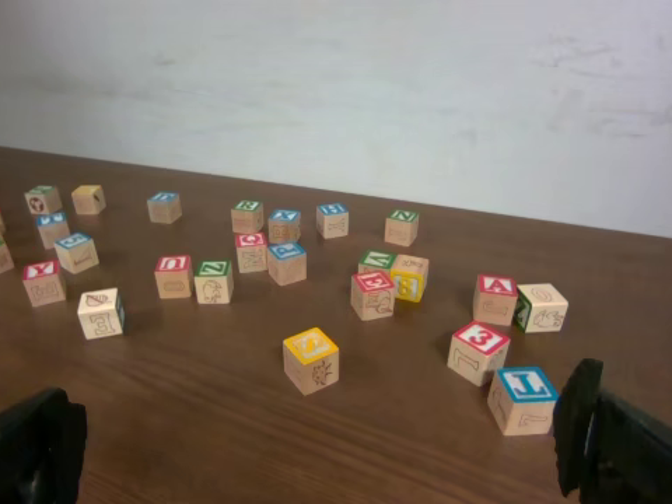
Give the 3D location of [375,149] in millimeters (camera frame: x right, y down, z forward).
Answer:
(52, -139, 621)

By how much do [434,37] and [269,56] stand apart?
21.7cm

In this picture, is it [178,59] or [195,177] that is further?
[195,177]

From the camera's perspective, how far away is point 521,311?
397 mm

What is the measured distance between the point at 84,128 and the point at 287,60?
1.392ft

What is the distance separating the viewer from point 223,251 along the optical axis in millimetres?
510

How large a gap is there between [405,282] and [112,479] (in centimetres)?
27.8

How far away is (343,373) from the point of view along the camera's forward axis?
34.8cm

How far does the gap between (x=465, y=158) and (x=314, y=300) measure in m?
0.292

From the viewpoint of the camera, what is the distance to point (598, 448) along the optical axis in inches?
3.31

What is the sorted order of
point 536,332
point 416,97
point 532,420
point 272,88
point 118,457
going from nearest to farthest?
point 118,457 → point 532,420 → point 536,332 → point 416,97 → point 272,88

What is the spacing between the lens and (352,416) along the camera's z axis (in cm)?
31.2

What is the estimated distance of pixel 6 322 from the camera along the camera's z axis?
38.8cm

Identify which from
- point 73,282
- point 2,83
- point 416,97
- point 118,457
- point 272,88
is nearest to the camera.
point 118,457

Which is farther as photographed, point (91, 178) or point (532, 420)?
point (91, 178)

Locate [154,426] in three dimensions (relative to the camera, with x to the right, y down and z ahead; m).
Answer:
(-0.123, 0.118, 0.298)

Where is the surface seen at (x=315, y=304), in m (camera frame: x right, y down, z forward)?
(-0.020, 0.049, 0.424)

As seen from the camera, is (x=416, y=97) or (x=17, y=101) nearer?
(x=416, y=97)

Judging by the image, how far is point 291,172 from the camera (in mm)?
680

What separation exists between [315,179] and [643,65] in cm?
39.9

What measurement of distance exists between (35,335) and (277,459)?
25.1 centimetres

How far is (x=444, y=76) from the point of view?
21.73 inches

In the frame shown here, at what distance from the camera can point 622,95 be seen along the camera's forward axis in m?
0.506
